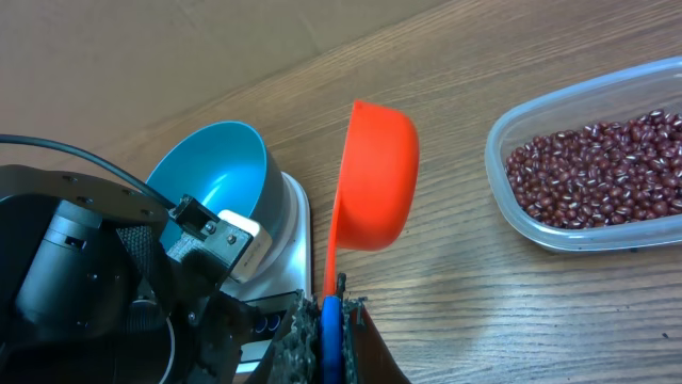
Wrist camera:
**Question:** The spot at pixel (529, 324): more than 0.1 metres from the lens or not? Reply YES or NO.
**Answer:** YES

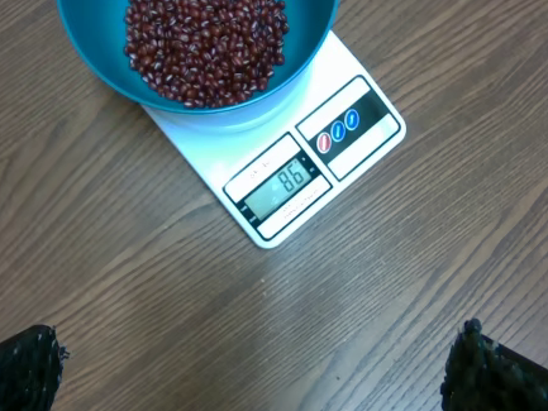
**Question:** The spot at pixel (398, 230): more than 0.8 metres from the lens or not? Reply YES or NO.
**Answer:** NO

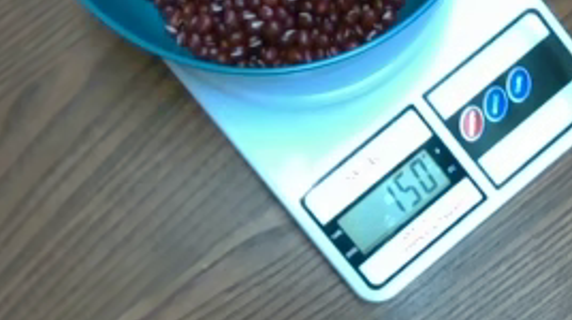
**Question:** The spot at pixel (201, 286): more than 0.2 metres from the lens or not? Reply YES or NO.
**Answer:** YES

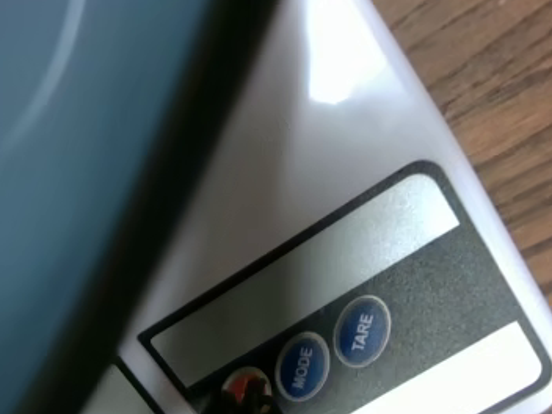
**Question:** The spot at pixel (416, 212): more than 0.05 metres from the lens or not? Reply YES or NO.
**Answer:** YES

